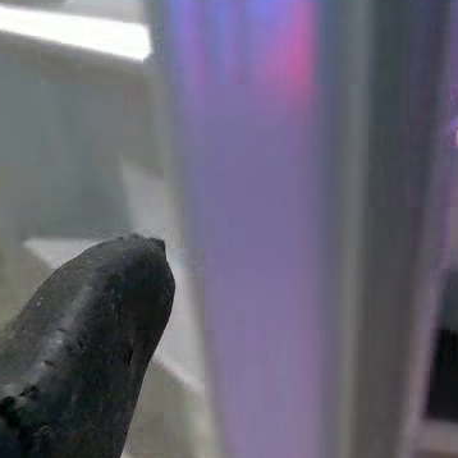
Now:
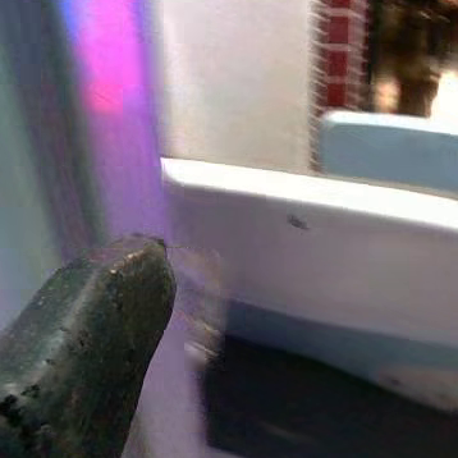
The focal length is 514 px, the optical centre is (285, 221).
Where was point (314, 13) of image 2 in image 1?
out of view
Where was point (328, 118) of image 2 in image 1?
hidden
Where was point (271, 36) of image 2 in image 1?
hidden
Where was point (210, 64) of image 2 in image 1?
hidden
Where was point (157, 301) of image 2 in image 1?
on the gripper
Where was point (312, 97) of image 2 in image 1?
hidden
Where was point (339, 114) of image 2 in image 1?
hidden
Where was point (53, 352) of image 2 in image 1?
on the gripper
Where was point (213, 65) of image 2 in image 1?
hidden
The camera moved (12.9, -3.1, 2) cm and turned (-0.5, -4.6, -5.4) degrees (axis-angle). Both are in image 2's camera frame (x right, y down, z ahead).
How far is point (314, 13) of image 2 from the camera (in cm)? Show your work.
Match in image 1: out of view, so can't triangulate
Depth ≈ 79.0 cm
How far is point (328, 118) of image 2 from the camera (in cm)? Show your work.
Match in image 1: hidden, so can't triangulate
Depth ≈ 73.4 cm
